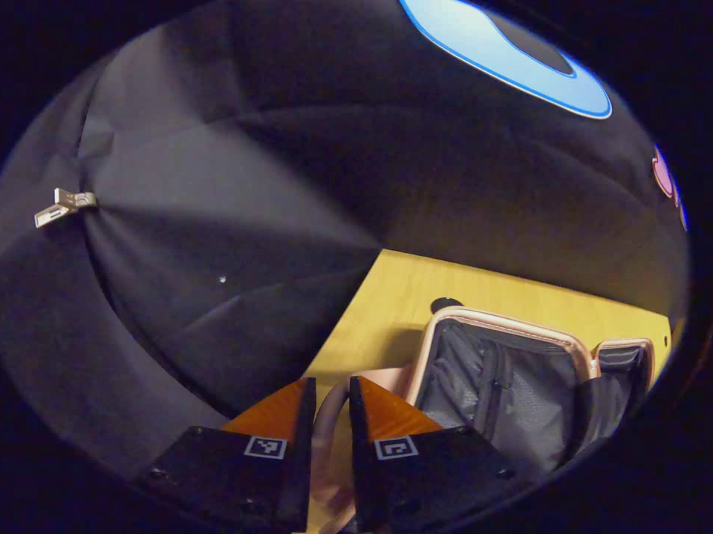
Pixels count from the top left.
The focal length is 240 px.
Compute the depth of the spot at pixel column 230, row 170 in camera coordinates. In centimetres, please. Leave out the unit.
26.2
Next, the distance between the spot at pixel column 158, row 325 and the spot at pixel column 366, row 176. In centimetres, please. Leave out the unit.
40.9
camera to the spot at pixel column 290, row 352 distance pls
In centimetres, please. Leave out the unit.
37.3
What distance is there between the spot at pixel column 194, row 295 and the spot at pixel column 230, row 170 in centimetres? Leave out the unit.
22.7
